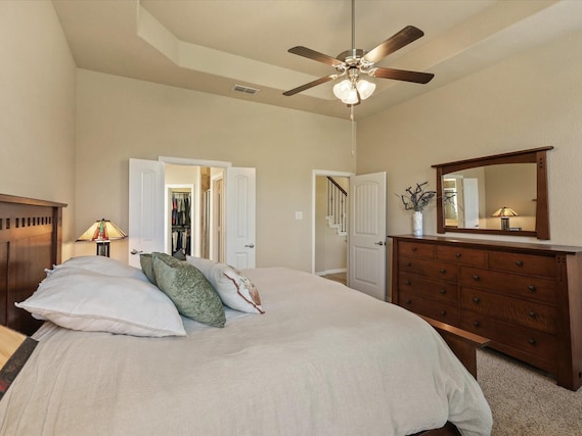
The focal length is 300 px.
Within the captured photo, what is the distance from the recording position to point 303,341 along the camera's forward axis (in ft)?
4.11

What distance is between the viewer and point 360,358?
4.07 feet

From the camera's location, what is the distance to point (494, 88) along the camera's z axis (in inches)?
126

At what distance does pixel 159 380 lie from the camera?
3.13ft

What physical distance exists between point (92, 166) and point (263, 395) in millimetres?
3319

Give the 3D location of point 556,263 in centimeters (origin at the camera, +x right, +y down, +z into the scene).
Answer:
(203, 35, 234)

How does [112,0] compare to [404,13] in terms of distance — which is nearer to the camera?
[112,0]

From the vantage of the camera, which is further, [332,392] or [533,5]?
[533,5]

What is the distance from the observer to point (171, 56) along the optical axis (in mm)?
3056

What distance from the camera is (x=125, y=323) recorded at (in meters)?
1.17

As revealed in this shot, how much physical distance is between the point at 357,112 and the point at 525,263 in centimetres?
316

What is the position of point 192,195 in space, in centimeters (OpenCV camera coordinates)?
(-205, -47, 618)

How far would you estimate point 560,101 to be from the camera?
9.00ft

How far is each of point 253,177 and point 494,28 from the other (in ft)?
9.70

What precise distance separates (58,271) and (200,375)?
2.86ft

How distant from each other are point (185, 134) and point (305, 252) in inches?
96.1

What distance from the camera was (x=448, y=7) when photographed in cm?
274

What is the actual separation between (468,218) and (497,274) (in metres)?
0.93

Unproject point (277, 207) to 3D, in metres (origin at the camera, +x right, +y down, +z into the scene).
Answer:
(-0.20, -0.15, 4.49)

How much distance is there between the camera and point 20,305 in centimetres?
98

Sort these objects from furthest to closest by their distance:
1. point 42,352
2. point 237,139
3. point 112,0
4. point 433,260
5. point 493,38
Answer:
point 237,139, point 433,260, point 493,38, point 112,0, point 42,352

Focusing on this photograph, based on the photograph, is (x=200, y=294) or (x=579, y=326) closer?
(x=200, y=294)

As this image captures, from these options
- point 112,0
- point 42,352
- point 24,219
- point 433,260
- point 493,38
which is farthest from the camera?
point 433,260
